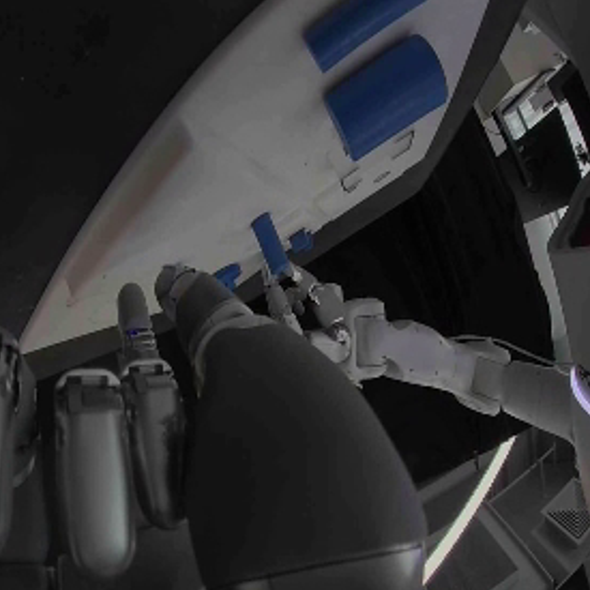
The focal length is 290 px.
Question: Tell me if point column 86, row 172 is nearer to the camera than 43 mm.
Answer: No.

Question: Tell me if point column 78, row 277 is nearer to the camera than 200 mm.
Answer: Yes.

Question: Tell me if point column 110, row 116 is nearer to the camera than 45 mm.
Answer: No.

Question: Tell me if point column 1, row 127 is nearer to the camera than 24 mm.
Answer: No.

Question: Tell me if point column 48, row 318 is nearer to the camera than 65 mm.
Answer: No.

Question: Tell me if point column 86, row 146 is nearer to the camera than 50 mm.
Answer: No.

